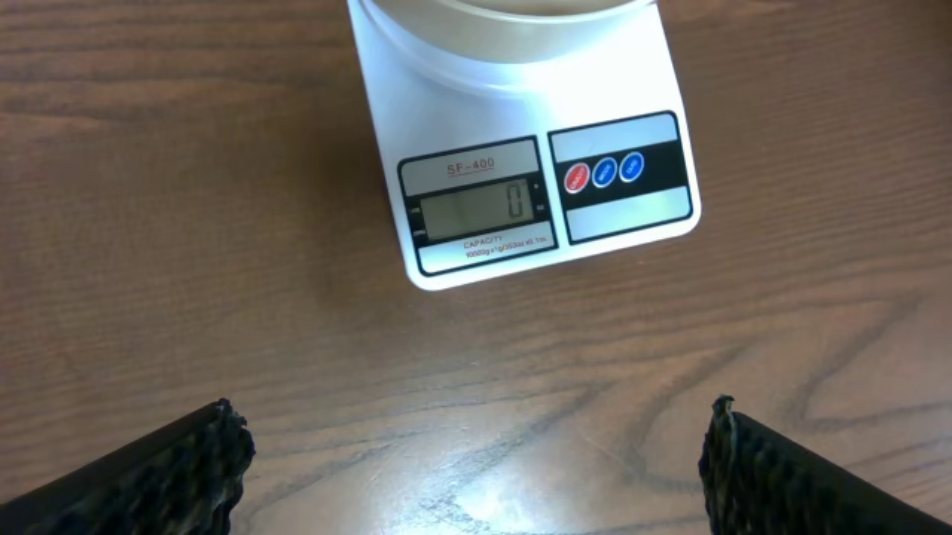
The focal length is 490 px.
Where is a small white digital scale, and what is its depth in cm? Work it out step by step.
Pixel: (537, 156)
Opposite edges: (380, 148), (675, 84)
Size in pixels = sqrt((675 - 380)^2 + (148 - 84)^2) = 302 px
Actual size ≈ 14.8 cm
Distance = focal length * actual size / size in pixels = 490 * 14.8 / 302 = 24.0 cm
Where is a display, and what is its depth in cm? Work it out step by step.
Pixel: (481, 208)
Opposite edges: (423, 220), (530, 198)
Size in pixels = sqrt((530 - 423)^2 + (220 - 198)^2) = 109 px
Actual size ≈ 5.1 cm
Distance = focal length * actual size / size in pixels = 490 * 5.1 / 109 = 22.9 cm
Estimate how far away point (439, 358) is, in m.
0.237
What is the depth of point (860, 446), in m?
0.258
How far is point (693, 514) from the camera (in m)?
0.244
